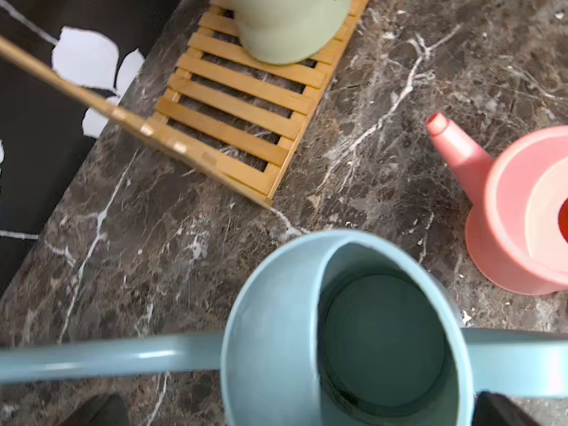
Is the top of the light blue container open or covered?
It's open.

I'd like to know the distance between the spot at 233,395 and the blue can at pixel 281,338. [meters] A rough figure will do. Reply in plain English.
Around 0.04 m, point to point.

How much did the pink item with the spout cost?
Can't tell from the photo.

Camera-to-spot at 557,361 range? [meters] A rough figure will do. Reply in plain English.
About 0.14 m.

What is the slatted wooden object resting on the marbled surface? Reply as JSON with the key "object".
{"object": "wooden rack"}

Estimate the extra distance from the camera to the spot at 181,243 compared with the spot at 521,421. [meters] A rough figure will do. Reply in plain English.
It's 0.37 m deeper.

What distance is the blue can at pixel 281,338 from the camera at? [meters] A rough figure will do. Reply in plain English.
I'd estimate 0.16 m.

